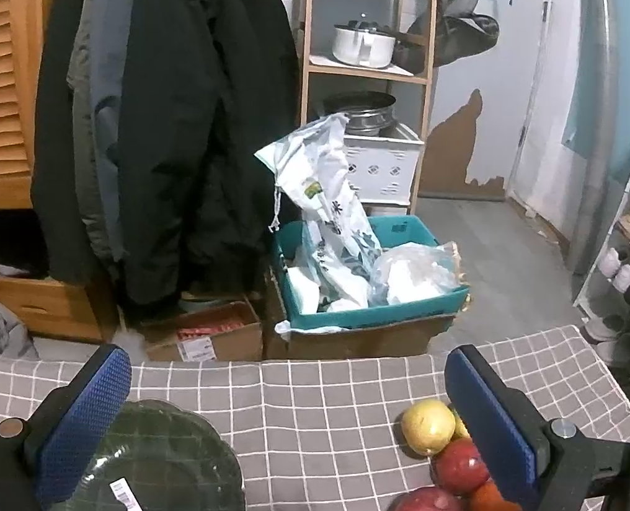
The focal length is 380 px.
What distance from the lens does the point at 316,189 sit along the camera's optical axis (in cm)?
62.1

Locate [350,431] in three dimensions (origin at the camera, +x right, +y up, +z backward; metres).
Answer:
(0.047, -0.220, -0.440)

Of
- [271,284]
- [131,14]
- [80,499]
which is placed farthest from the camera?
[271,284]

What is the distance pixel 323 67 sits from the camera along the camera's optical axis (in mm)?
744

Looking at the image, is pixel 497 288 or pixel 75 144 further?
pixel 497 288

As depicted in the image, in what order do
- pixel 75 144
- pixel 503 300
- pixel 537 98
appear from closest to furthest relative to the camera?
pixel 75 144
pixel 503 300
pixel 537 98

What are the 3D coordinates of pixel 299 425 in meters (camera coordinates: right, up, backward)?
(-0.016, -0.208, -0.431)

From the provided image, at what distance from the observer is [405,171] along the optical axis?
2.842 feet

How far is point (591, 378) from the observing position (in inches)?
19.46

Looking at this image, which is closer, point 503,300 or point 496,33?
point 496,33

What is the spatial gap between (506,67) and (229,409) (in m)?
1.856

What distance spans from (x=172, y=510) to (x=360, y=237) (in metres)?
0.588

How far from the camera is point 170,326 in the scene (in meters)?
0.858

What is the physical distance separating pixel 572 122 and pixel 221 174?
169.5 cm

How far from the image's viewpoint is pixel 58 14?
17.29 inches

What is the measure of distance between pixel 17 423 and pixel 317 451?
1.321 feet

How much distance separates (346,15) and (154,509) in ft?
3.830

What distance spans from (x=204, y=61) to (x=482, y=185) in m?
1.741

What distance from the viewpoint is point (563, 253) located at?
5.075 feet

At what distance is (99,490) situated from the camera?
12.80 inches

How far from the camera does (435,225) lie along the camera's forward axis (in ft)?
5.426

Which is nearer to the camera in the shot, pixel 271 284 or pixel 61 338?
pixel 271 284

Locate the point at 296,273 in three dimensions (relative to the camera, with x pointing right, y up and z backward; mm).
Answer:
(-37, -35, -747)
